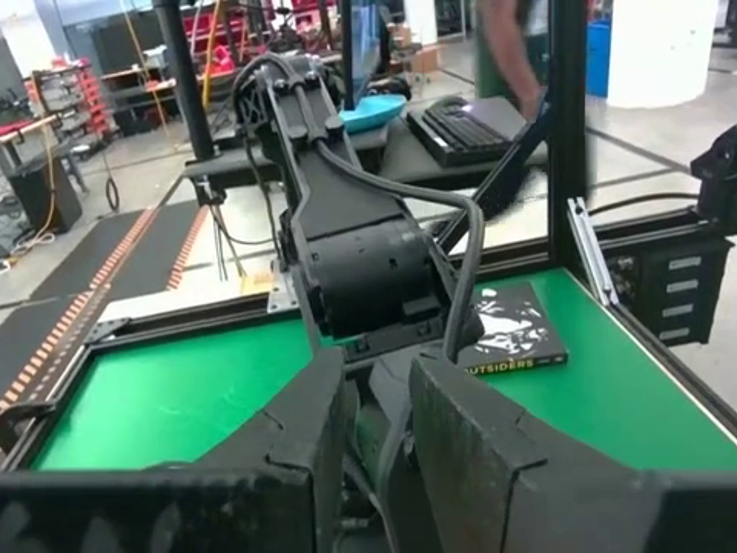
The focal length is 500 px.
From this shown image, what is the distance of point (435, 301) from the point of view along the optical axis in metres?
0.266

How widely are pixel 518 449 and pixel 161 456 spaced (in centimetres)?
60.6

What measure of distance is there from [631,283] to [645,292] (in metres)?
0.028

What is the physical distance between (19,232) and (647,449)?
5525 mm

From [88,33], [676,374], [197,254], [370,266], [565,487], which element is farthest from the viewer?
[88,33]

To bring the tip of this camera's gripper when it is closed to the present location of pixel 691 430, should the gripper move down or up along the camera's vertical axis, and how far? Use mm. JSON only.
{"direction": "down", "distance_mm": 133}

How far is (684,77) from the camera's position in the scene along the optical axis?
4287 mm

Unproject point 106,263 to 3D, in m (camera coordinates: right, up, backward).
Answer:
(-2.023, 0.100, -3.680)

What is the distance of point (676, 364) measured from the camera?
1.967 feet

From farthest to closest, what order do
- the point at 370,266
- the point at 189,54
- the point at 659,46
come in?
the point at 659,46 > the point at 189,54 > the point at 370,266

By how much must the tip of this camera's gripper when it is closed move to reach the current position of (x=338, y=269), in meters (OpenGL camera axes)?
(-0.018, 0.024, -0.150)

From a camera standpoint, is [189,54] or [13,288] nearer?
[189,54]

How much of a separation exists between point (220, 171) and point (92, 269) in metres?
3.002

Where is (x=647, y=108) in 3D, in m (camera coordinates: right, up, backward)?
(2.416, 1.464, -4.506)

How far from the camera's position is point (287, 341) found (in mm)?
747

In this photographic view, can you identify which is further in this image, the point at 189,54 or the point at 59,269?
the point at 59,269

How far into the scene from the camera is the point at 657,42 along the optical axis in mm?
4167

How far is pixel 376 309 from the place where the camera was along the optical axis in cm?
26.3

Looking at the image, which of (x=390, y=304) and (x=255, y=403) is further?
(x=255, y=403)

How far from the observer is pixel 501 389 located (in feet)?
1.962

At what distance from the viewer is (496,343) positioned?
2.124 ft

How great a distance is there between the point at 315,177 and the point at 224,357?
49.2 centimetres

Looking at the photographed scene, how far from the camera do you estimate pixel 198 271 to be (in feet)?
10.814

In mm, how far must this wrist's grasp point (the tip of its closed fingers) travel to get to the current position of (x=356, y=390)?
137

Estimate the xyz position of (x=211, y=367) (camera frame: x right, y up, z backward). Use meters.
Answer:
(-0.233, -0.135, -0.714)

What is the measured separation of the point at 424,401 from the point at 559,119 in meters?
0.729

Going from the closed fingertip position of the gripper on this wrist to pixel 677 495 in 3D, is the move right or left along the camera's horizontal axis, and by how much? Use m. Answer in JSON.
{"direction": "right", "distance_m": 0.020}
